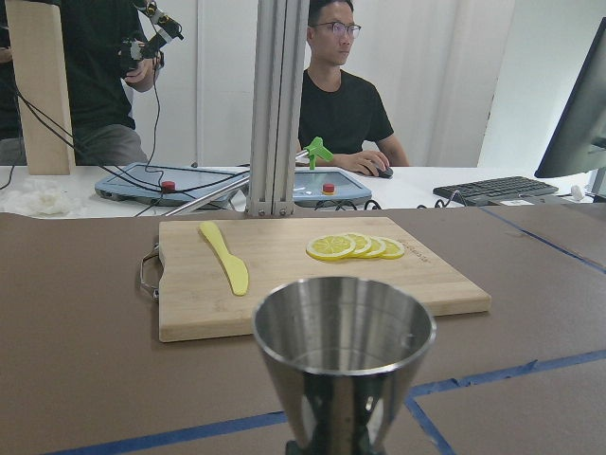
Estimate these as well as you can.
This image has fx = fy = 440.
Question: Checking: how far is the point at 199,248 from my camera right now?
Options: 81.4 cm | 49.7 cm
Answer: 49.7 cm

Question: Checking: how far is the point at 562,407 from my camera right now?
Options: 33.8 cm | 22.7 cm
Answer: 33.8 cm

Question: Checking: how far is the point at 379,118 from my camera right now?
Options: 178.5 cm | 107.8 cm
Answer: 178.5 cm

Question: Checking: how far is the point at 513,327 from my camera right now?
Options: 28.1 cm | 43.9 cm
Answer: 43.9 cm

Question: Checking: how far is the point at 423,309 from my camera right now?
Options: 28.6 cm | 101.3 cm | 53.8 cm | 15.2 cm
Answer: 15.2 cm

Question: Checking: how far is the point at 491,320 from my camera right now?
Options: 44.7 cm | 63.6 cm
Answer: 44.7 cm

